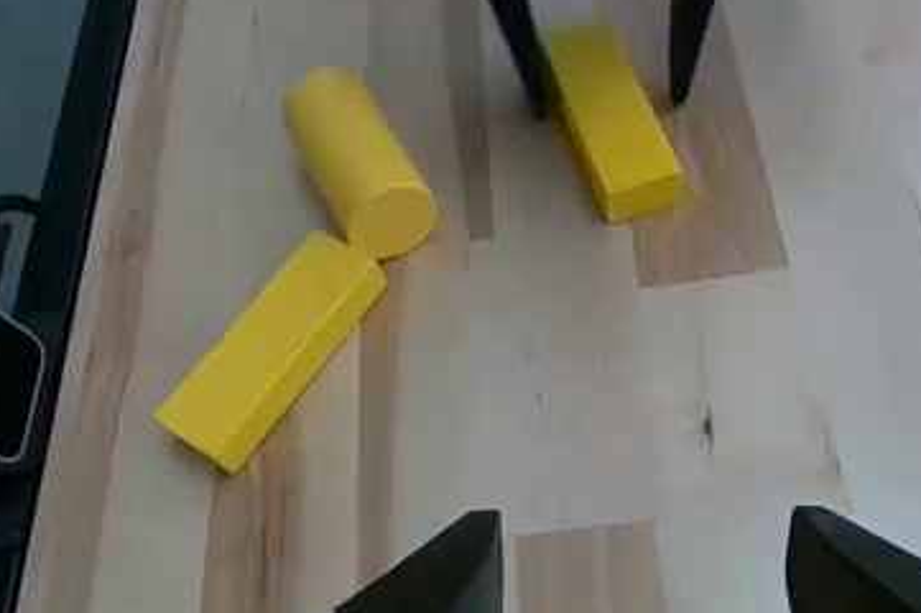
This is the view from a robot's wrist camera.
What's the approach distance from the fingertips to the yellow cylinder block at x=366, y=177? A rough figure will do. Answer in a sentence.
Depth-wise, along the approach, the yellow cylinder block at x=366, y=177 lies in front of the fingers by 0.16 metres.
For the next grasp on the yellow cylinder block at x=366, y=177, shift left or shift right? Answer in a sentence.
Measured against the claw, the yellow cylinder block at x=366, y=177 lies left.
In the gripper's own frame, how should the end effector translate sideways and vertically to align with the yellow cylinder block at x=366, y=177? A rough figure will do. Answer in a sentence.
The alignment correction needed for the yellow cylinder block at x=366, y=177 in the tool frame is 0.07 metres to the left and 0.03 metres up.
